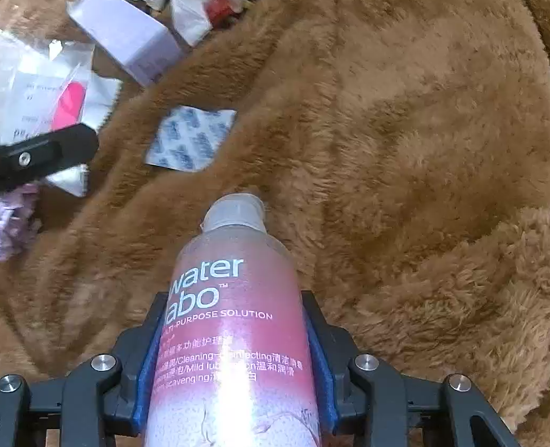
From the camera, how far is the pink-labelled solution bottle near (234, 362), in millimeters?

Estimated at 74 mm.

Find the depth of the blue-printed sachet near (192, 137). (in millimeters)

It's 187 mm away.

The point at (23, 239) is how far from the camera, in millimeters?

Somewhere near 200 mm.

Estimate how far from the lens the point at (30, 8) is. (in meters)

It's about 0.259 m away.

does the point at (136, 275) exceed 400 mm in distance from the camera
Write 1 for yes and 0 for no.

0

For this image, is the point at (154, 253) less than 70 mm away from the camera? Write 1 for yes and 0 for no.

0

